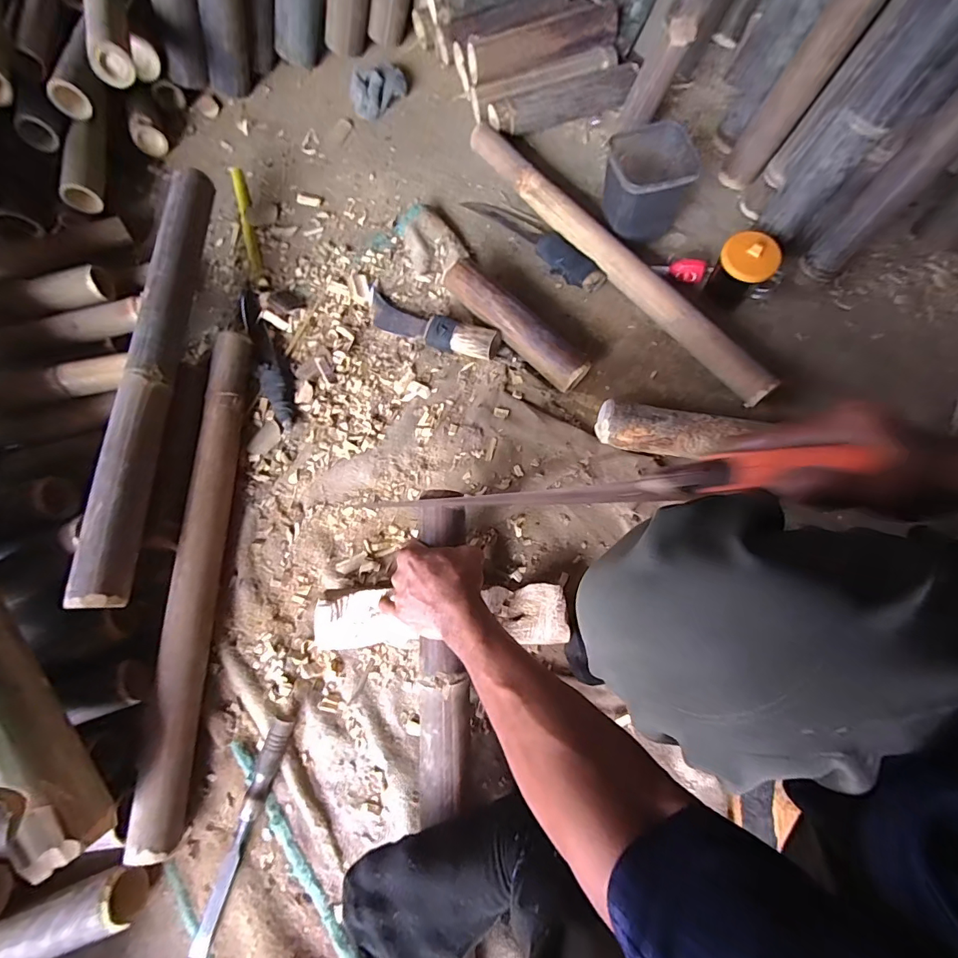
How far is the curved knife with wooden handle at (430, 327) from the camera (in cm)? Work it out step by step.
Edge pixels: (369, 305), (497, 351)
Actual size across the line of sight ≈ 21.0 cm
Size in pixels = √((497 − 369)² + (351 − 305)²) = 136 px
Focal length ≈ 440 px
Depth = focal length × actual size / size in pixels = 440 × 21.0 / 136 = 67.9 cm
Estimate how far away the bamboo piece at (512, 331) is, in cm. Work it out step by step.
Edge pixels: (451, 267), (579, 382)
Actual size across the line of sight ≈ 26.0 cm
Size in pixels = √((579 − 451)² + (382 − 267)²) = 172 px
Depth = focal length × actual size / size in pixels = 440 × 26.0 / 172 = 66.5 cm
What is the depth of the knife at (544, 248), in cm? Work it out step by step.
Edge pixels: (475, 201), (593, 290)
Actual size across the line of sight ≈ 24.9 cm
Size in pixels = √((593 − 475)² + (290 − 201)²) = 148 px
Depth = focal length × actual size / size in pixels = 440 × 24.9 / 148 = 74.0 cm
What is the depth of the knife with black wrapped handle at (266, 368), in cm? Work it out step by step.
Edge pixels: (252, 290), (287, 431)
Actual size across the line of sight ≈ 22.8 cm
Size in pixels = √((287 − 252)² + (431 − 290)²) = 145 px
Depth = focal length × actual size / size in pixels = 440 × 22.8 / 145 = 69.2 cm
